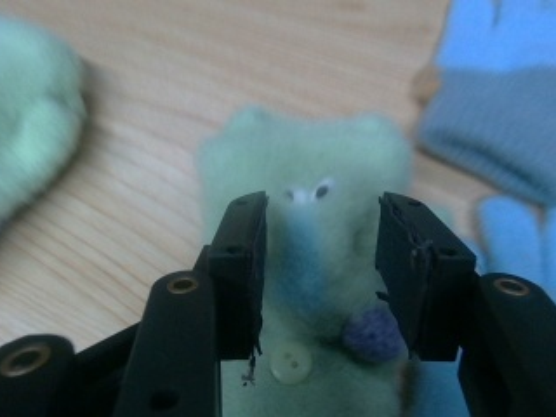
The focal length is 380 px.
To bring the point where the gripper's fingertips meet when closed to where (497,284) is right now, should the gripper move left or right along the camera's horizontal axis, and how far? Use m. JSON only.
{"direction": "right", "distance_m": 0.025}

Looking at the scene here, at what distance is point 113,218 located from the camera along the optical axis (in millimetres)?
139

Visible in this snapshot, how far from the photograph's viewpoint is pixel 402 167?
0.105m

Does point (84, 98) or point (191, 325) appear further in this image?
point (84, 98)

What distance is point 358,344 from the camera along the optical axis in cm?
8.7

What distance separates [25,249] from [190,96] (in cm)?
8.6

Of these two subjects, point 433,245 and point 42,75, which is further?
point 42,75

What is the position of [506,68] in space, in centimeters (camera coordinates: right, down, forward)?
(9.4, -5.7, 15.1)

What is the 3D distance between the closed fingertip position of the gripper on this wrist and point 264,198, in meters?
0.028

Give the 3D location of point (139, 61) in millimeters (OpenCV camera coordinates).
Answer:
(-63, -67, 172)

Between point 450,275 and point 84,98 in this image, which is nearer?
point 450,275

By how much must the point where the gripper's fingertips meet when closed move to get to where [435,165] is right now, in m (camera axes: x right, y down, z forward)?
(0.049, -0.023, 0.032)

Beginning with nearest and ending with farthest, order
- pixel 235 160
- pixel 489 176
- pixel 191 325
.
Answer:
pixel 191 325, pixel 235 160, pixel 489 176

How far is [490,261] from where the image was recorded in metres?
0.120

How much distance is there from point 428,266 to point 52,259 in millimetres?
125

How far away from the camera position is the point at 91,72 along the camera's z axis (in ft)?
0.558

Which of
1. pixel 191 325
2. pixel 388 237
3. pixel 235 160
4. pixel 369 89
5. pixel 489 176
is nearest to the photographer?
pixel 191 325

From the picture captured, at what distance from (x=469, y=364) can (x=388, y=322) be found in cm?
2.8

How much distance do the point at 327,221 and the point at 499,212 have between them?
0.233 ft

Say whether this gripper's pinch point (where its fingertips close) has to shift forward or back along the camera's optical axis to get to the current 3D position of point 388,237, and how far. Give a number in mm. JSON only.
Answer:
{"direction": "back", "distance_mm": 29}

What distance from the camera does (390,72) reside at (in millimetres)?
166

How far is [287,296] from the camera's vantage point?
0.306ft

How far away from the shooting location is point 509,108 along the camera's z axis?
0.445ft

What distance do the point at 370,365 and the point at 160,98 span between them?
0.133m

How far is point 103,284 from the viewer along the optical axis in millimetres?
128

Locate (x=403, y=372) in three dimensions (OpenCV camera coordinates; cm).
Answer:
(3.6, 4.7, 10.7)
